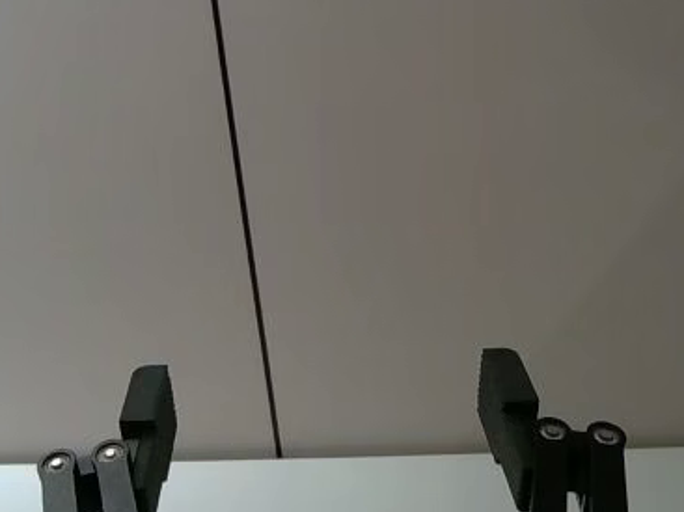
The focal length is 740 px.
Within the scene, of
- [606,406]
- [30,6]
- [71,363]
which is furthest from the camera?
[71,363]

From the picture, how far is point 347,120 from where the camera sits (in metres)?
0.478

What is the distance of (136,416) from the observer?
158mm

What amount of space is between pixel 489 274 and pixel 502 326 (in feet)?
0.132

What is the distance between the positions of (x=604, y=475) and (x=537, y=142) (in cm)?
35.1

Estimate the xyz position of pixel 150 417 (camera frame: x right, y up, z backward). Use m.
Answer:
(-0.041, -0.034, -0.157)

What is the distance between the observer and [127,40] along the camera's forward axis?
1.553 ft

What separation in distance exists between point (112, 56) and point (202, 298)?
0.600 feet

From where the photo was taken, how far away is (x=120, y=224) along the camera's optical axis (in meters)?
0.522

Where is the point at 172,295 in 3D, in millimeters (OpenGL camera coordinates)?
(-125, -28, -538)

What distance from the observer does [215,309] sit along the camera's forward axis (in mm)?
539

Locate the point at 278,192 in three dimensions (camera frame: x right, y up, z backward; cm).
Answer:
(-4.4, 4.4, -50.2)

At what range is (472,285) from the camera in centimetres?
51.2

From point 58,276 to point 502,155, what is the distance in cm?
33.3

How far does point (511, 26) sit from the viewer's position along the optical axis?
444 mm

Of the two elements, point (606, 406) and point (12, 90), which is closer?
point (12, 90)

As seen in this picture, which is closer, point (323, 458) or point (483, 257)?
point (483, 257)

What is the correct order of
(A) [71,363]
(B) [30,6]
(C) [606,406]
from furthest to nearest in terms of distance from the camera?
1. (A) [71,363]
2. (C) [606,406]
3. (B) [30,6]

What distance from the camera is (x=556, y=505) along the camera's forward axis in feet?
0.457

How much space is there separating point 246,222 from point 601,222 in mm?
236

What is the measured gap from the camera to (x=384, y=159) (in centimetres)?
48.5

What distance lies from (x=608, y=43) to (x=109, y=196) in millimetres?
346
